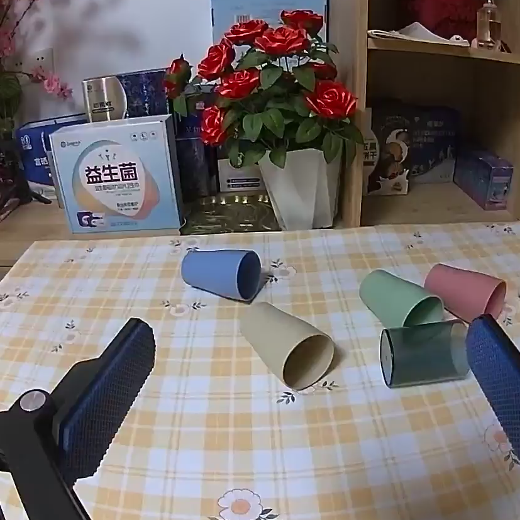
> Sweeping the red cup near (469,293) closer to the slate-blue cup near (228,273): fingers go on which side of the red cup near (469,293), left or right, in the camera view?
right
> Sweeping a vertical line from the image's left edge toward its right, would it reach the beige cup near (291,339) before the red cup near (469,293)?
yes
